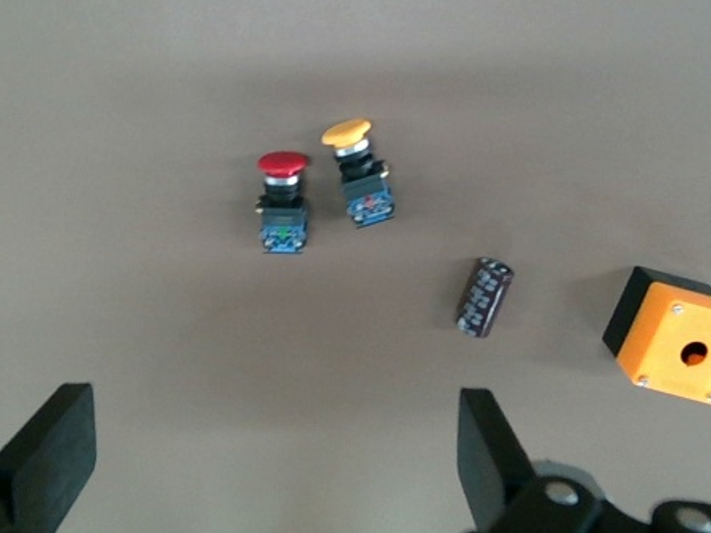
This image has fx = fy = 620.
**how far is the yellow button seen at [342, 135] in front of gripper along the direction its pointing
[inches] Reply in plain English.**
Still 12.4in.

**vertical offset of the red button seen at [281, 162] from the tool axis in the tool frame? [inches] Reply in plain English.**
1.3in up relative to the gripper axis.

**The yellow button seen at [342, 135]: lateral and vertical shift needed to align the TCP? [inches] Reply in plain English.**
That's 1.1in to the right and 2.2in up.

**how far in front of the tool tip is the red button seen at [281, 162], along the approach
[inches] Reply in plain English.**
The red button seen at [281, 162] is 12.9in ahead.

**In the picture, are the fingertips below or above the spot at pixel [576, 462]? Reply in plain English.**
The fingertips appear above the spot at pixel [576, 462] in the picture.

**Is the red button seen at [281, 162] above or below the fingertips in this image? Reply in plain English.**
The red button seen at [281, 162] appears above the fingertips in the image.

